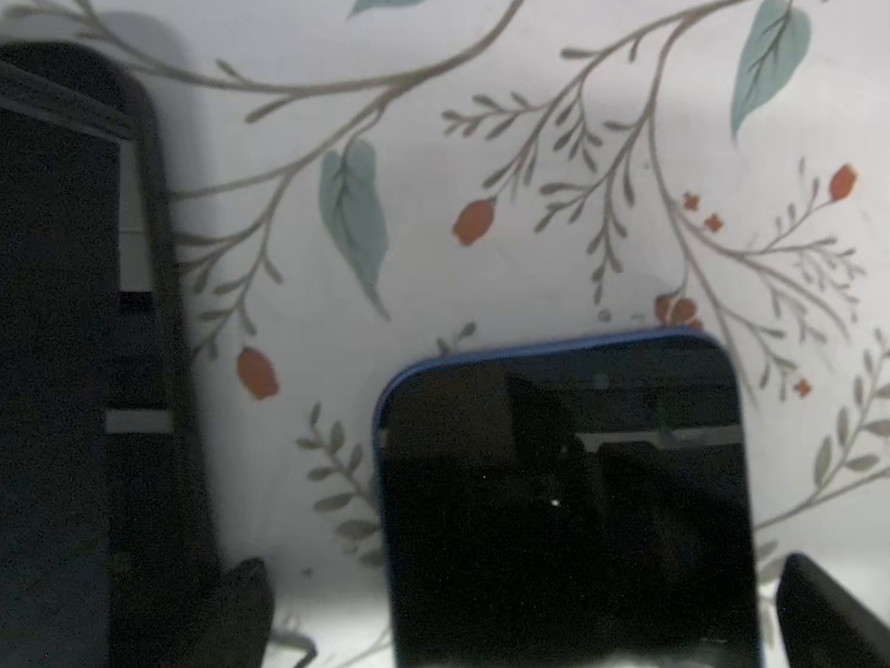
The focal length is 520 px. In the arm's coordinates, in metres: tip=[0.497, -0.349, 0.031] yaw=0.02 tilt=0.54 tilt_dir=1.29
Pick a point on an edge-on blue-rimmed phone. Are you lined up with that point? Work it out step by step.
Edge-on blue-rimmed phone: at (558, 458)
Where the gripper would land: (513, 562)
Error right in the image ≈ 0.008 m
Error up in the image ≈ 0.019 m
Image right, in the arm's axes = (cos(yaw), sin(yaw)) = (cos(0.02), sin(0.02)) = (1.000, 0.020)
Image up, in the arm's axes = (-sin(yaw), cos(yaw)) = (-0.020, 1.000)
Move = error right × image right + error up × image up = 0.008 × (1.000, 0.020) + 0.019 × (-0.020, 1.000) = (0.008, 0.019) m
New position = tip + move = (0.497, -0.349) + (0.008, 0.019) = (0.505, -0.330) m
Distance to move = √(0.008² + 0.019²) = 0.021 m
Lined up (within 0.02 m)? 0.021 ≥ 0.02, so no
